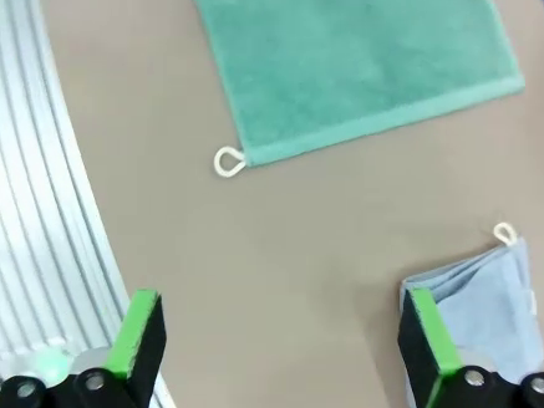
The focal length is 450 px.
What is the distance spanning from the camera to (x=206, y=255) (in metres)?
0.44

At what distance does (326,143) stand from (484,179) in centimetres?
18.9

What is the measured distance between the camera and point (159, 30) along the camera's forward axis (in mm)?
427

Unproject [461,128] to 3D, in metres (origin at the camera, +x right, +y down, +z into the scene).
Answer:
(0.209, -0.081, 0.466)

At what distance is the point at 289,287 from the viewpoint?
44.7 centimetres

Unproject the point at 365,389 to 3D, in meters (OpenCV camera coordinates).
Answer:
(0.102, 0.204, 0.461)

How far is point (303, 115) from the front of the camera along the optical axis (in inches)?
17.47

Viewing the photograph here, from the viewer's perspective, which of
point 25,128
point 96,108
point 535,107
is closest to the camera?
point 96,108

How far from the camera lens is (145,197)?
1.403 ft

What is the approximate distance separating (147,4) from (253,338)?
35.9cm

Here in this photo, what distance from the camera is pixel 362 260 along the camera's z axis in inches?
17.94

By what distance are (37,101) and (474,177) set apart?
0.55 metres

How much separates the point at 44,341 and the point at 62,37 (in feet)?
1.29

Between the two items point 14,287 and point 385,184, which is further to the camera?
point 14,287

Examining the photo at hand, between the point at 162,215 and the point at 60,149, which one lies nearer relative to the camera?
the point at 162,215

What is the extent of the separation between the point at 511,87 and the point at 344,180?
0.787 feet

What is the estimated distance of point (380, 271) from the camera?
458mm

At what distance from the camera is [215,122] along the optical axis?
43.5cm

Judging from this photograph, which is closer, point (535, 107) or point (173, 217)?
point (173, 217)

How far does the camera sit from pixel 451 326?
448 mm

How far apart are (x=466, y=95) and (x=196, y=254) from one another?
0.34m

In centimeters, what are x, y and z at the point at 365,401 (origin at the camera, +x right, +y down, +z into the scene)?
(10.3, 21.8, 46.2)

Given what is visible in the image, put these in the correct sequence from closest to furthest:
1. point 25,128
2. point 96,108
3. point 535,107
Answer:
point 96,108 < point 535,107 < point 25,128
